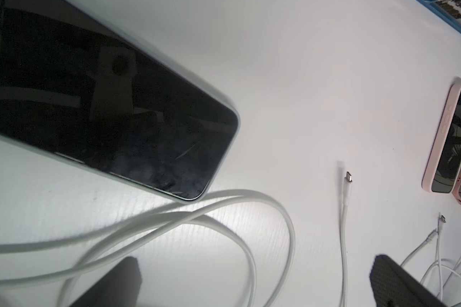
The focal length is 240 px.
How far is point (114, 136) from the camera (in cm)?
14.2
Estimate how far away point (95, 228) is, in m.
0.151
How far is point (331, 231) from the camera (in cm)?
26.3
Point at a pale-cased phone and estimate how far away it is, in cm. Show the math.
Position in the image: (75, 82)
Endpoints: (50, 153), (113, 30)
Apparent span = √((113 - 50)² + (153 - 30)²) = 138 px
Physical span ≈ 7.1 cm
Distance from the camera = focal length × physical span / apparent span = 240 × 7.1 / 138 = 12.3 cm
